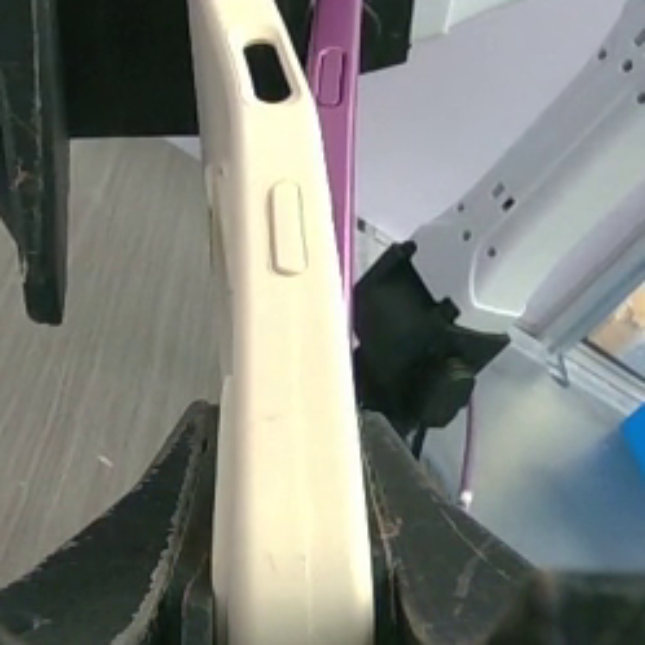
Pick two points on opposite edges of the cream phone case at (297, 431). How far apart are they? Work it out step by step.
Actual span ≈ 1.2 cm
Edges: (220, 435), (355, 429)
Apparent span = √((355 - 220)² + (435 - 429)²) = 135 px
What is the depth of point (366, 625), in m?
0.07
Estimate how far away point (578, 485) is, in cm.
82.0
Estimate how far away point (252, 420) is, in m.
0.09
